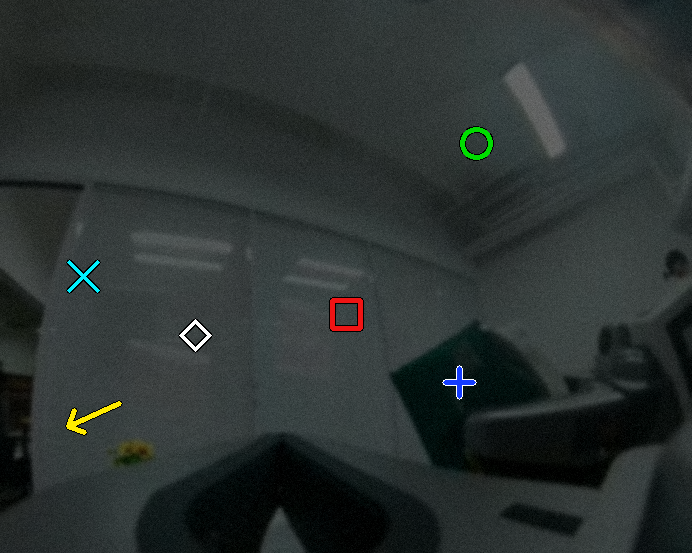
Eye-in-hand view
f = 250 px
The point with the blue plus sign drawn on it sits 123 mm from the camera.
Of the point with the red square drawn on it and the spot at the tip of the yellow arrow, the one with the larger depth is the point with the red square drawn on it.
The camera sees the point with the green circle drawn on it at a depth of 2778 mm.
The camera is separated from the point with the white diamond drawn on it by 1115 mm.
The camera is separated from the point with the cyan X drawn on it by 838 mm.
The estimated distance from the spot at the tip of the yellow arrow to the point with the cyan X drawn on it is 774 mm.
